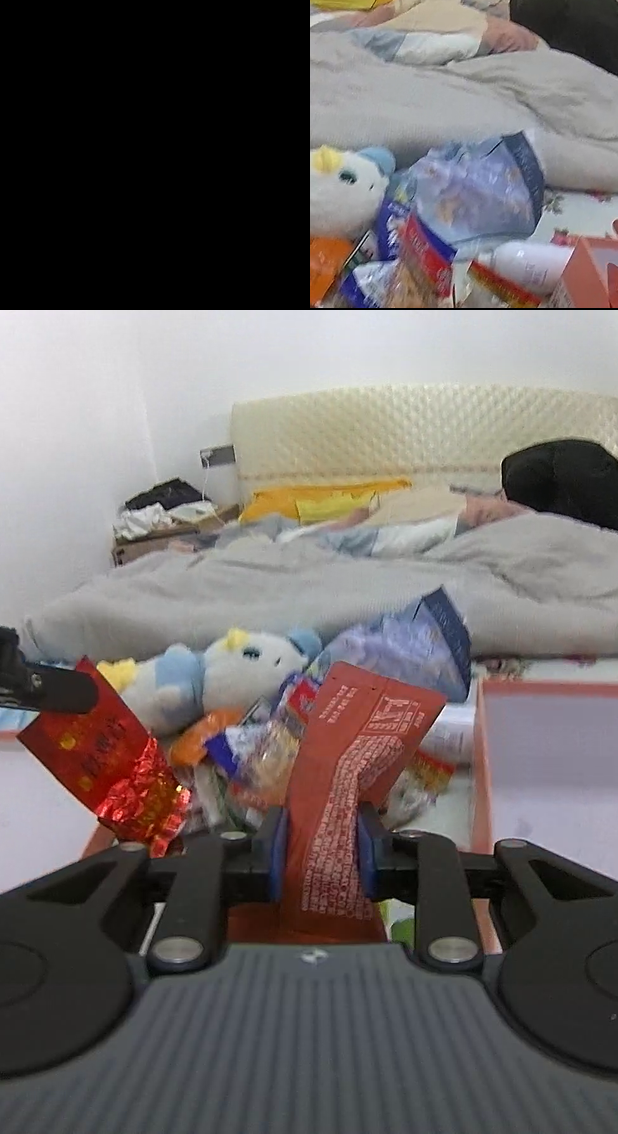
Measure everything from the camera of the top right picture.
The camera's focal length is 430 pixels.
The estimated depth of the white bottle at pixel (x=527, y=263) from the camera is 19 inches.
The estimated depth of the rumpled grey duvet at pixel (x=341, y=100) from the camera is 27 inches.
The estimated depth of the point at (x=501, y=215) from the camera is 22 inches.
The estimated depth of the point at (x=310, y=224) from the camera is 17 inches.
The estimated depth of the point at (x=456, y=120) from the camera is 27 inches.
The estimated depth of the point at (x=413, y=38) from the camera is 41 inches.
